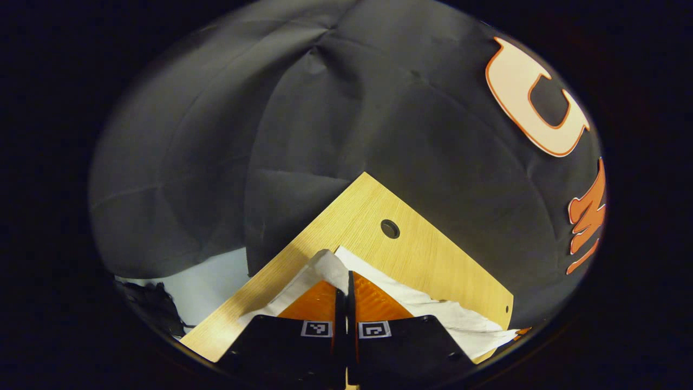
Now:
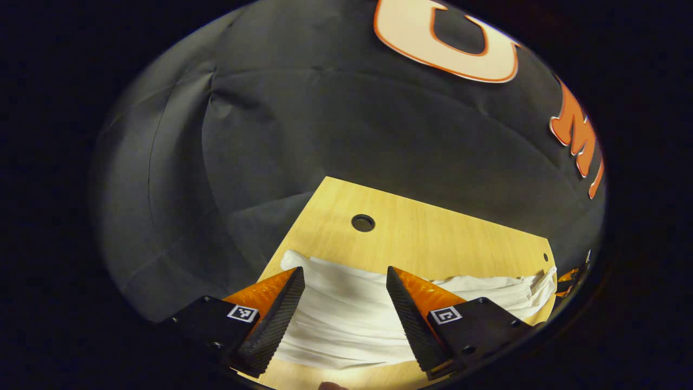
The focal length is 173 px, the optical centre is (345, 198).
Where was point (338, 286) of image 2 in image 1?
hidden
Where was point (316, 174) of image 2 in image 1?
[357, 165]
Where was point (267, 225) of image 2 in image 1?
[286, 196]
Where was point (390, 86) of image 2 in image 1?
[473, 122]
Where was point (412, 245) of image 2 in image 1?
[422, 263]
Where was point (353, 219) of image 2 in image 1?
[382, 222]
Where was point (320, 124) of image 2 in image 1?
[397, 124]
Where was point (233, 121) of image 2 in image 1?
[318, 81]
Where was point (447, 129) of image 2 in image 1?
[495, 176]
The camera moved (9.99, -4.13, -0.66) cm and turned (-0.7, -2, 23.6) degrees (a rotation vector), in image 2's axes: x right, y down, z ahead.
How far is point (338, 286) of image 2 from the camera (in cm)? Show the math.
Match in image 1: hidden, so can't triangulate
Depth ≈ 26.1 cm
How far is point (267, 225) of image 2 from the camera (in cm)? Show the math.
Match in image 1: (286, 196)
Lens distortion: too large to triangulate
Depth ≈ 49.4 cm
